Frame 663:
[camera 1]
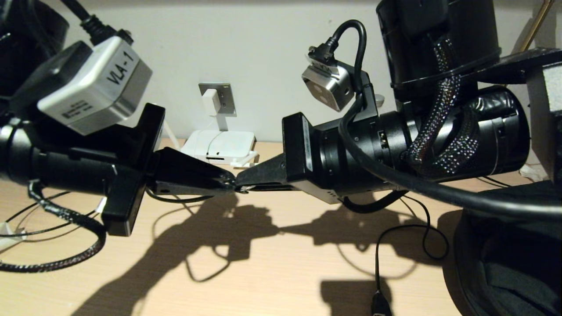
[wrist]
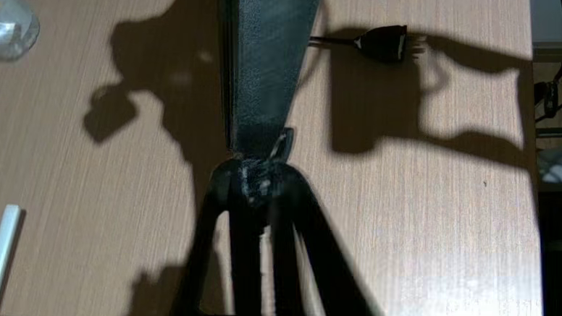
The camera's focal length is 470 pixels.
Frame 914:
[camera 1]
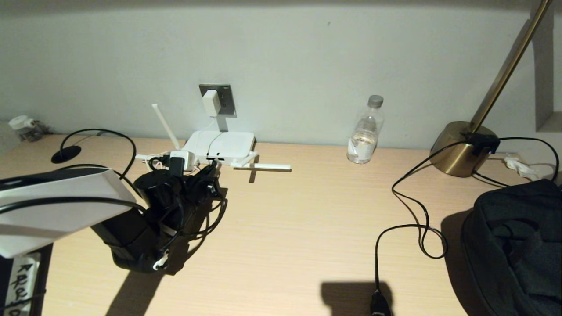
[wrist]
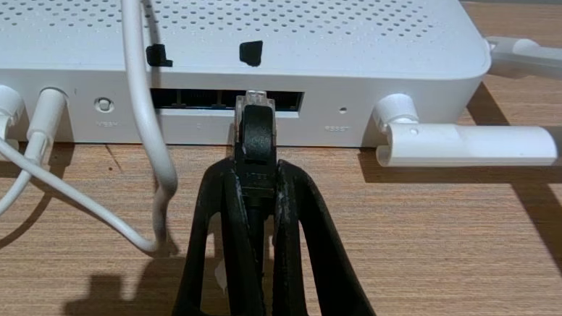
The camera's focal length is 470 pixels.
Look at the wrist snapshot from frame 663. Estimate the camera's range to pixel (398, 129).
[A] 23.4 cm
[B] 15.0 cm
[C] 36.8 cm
C

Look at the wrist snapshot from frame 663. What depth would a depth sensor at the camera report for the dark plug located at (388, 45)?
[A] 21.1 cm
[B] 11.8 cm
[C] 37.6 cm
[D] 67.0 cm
C

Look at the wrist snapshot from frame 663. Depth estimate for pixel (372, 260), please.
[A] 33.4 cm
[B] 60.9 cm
A

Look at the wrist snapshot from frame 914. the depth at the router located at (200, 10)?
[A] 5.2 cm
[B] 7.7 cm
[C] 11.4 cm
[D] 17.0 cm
D

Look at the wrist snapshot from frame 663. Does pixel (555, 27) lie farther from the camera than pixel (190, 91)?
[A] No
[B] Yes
B

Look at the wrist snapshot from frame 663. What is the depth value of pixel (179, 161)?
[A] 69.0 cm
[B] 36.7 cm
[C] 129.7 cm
B

